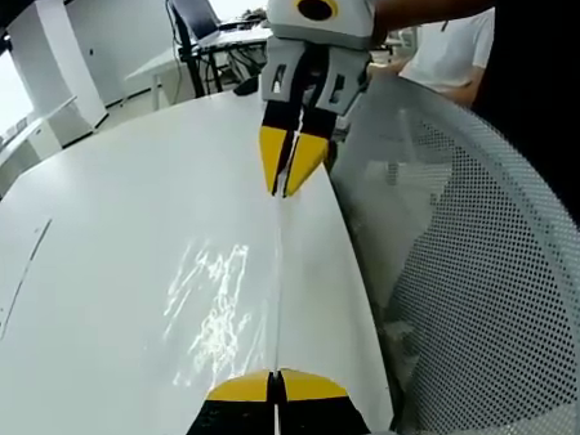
In this photo, of the white table located at (83,321) and the spot at (468,264), the one closer to the camera is the spot at (468,264).
In this photo, of the spot at (440,246) and the spot at (152,317), the one closer to the camera is the spot at (440,246).
In this photo, of the spot at (505,245) and the spot at (334,277), the one closer to the camera is the spot at (505,245).
In this photo, of the spot at (493,258) and the spot at (212,413), the one closer to the camera is the spot at (212,413).
